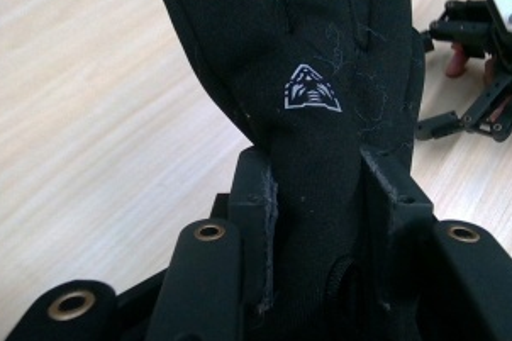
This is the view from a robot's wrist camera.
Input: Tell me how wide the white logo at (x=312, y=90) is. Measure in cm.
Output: 1.2
